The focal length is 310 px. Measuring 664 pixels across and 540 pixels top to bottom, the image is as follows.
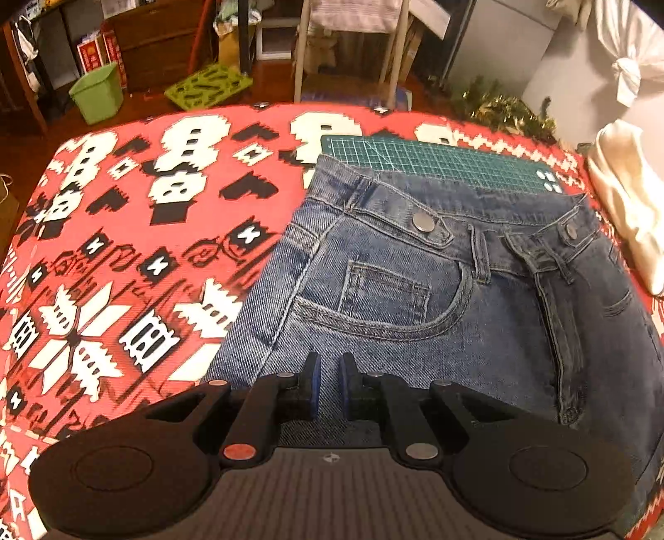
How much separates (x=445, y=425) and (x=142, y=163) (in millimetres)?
309

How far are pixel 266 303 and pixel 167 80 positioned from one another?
62.50 inches

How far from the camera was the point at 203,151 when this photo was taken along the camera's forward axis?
24.7cm

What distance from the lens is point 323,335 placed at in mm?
176

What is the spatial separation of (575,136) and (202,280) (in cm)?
175.2

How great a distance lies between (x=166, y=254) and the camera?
7.81 inches

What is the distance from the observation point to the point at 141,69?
3.288 ft

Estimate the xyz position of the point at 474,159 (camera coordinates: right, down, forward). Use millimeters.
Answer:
(153, -141, 288)

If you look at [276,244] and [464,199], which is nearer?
[276,244]

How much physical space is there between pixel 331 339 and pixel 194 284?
0.322 ft

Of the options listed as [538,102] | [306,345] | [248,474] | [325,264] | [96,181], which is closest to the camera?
[248,474]

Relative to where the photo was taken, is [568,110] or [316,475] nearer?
[316,475]

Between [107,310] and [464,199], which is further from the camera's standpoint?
[464,199]

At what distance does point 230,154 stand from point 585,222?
38.1 centimetres

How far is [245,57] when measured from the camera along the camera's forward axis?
1.04 meters

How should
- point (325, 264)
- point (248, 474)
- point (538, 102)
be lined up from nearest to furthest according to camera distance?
point (248, 474) → point (325, 264) → point (538, 102)

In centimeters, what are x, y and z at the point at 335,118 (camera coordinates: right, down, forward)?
(0.4, -17.9, 28.8)

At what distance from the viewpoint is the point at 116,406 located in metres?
0.15

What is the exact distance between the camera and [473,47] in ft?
3.26

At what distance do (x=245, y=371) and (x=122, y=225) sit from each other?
0.529 feet

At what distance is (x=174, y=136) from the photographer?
25.4 centimetres

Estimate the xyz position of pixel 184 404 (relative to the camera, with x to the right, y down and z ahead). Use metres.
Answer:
(-0.045, 0.034, 0.081)

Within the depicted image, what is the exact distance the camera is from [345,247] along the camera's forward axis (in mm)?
203
